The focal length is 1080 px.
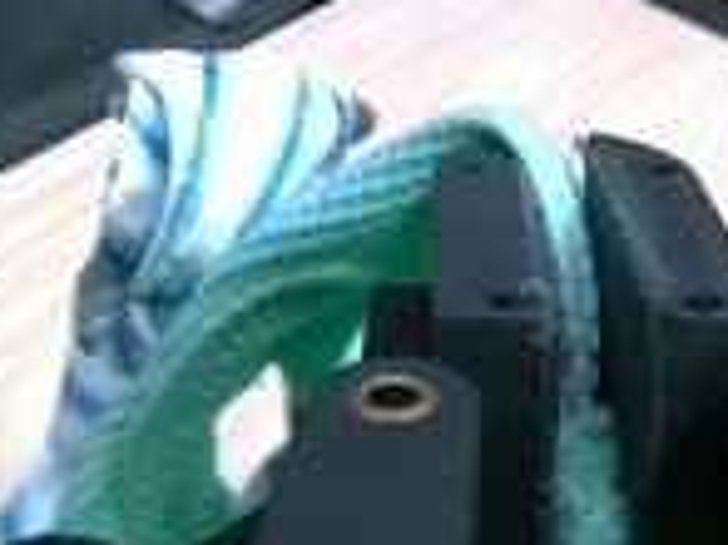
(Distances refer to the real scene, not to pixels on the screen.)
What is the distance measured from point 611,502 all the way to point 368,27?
60.1 centimetres

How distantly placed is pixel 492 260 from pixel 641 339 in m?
0.014

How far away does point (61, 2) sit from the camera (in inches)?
72.49

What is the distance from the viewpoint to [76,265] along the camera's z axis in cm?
51.3

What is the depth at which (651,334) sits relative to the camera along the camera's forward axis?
0.081 metres

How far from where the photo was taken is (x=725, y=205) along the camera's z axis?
0.566 m

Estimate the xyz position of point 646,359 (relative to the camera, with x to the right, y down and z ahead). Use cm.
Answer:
(2.2, 0.7, 8.2)

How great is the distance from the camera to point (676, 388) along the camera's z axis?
3.16 inches

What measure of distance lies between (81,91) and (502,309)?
1.672 metres

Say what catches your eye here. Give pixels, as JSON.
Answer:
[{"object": "striped cloth", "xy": [185, 161]}, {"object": "green cloth", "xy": [279, 309]}]

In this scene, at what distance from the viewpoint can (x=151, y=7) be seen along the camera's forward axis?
72.78 inches

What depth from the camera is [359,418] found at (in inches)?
2.83

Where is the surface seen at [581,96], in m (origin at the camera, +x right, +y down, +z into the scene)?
(0.130, -0.105, 0.627)

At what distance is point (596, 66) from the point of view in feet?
2.131
